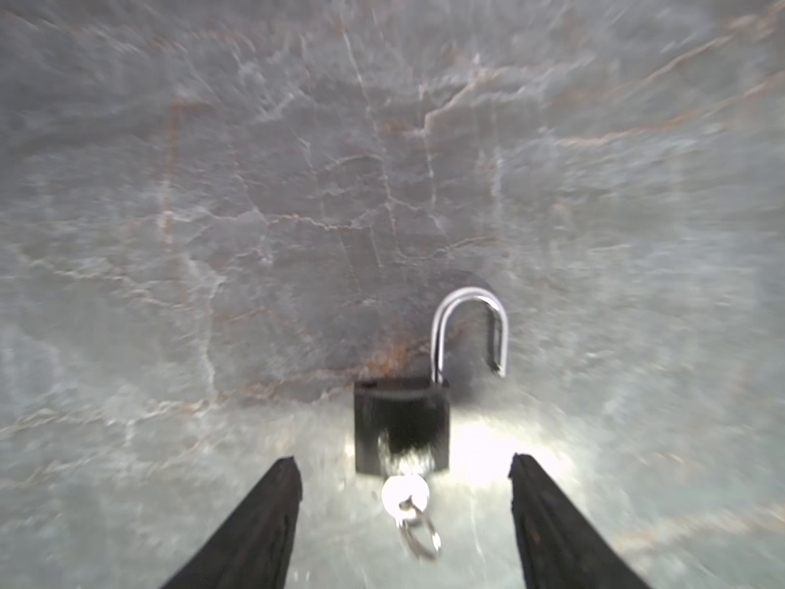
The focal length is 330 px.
Q: From the jaws, how far left or right is the key at pixel (405, 492)? A rough figure will do.
A: 4 mm to the right.
Q: tool tip to the black padlock at pixel (401, 428), in tool frame
A rough figure will do.
A: 2 mm to the right, 2 mm up and 15 mm forward.
Q: Moving forward 27 mm along where it's aimed, does the hand stay short of the key at pixel (405, 492)?
A: No.
Q: vertical distance from gripper axis to the key at pixel (405, 492) (gripper frame)? A rough figure will do.
A: 25 mm down.
